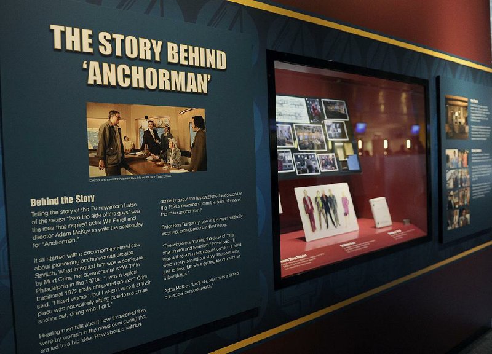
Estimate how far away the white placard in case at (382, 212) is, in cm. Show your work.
Opposite edges: (377, 197), (384, 227)
Actual size ≈ 22.2 cm
Size in the image = √((384 - 377)² + (227 - 197)²) = 31 px
Focal length ≈ 430 px
Depth = focal length × actual size / size in the image = 430 × 22.2 / 31 = 307.9 cm
